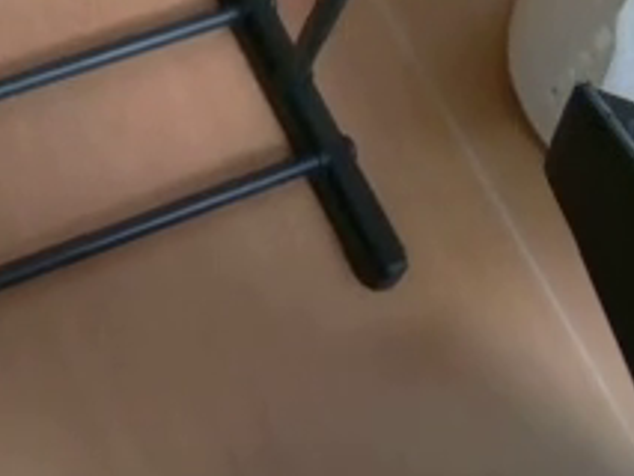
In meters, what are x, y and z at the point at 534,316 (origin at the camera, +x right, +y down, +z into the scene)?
(0.182, 0.066, 0.914)

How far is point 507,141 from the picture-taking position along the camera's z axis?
0.970 m

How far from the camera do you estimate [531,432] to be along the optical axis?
876 mm

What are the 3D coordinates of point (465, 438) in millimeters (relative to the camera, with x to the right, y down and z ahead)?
(116, 164, 859)

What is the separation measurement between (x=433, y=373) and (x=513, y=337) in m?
0.082

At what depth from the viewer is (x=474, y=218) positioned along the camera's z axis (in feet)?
3.061

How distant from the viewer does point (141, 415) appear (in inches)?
31.37

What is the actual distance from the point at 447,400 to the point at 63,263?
1.123 ft

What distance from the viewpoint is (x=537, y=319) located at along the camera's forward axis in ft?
2.999

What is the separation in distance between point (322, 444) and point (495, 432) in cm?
14.7

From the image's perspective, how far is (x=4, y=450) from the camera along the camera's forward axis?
758mm

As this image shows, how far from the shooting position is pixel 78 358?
2.619ft

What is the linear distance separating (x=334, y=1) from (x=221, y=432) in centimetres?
35.7

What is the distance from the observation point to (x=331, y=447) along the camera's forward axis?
82.8 centimetres

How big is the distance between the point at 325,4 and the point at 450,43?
254mm

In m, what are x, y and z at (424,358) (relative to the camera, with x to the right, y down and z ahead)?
(0.085, 0.100, 0.875)

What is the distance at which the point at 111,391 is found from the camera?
2.615 feet

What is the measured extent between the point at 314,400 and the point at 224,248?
0.149 m
